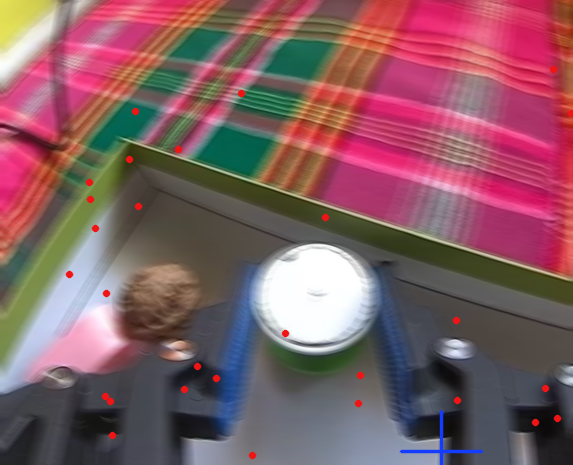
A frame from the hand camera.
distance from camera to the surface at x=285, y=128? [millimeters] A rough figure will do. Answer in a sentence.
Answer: From where the picture was taken, the surface at x=285, y=128 is about 187 millimeters away.
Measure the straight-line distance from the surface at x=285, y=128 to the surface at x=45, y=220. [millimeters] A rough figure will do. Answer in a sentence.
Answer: Going straight from the surface at x=285, y=128 to the surface at x=45, y=220 covers 138 millimeters.
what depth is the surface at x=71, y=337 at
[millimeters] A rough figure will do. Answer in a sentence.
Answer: The camera is separated from the surface at x=71, y=337 by 129 millimeters.
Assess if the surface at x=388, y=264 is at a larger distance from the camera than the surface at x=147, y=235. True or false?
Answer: False
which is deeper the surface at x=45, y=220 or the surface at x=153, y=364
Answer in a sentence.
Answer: Of the two, the surface at x=45, y=220 and the surface at x=153, y=364, the farther is the surface at x=45, y=220.
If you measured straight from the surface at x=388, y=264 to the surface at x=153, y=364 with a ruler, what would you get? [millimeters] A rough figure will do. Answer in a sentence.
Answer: The straight-line distance between the surface at x=388, y=264 and the surface at x=153, y=364 is 72 millimeters.
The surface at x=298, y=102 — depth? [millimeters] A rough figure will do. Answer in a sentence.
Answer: Seen from the camera, the surface at x=298, y=102 lies at a depth of 194 millimeters.
